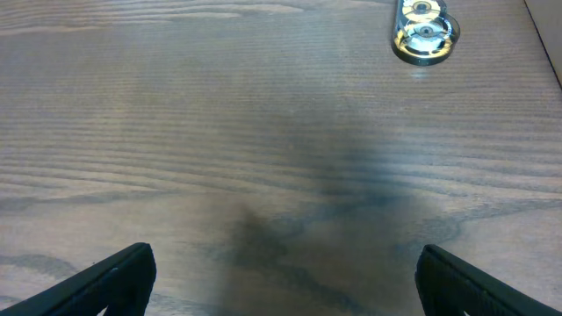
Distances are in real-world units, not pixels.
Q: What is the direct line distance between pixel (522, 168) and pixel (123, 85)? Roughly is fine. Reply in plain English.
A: Roughly 31 cm in a straight line.
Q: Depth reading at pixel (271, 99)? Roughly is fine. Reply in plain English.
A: It's roughly 22 cm from the lens.
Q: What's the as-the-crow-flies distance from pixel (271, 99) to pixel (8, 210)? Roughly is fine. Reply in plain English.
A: Around 21 cm.
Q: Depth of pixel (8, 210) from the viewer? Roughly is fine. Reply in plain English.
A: That's 21 cm.
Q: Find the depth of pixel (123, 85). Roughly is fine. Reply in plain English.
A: It's roughly 25 cm from the lens.
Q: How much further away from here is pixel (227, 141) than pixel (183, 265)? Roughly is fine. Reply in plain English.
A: 4 cm more distance.
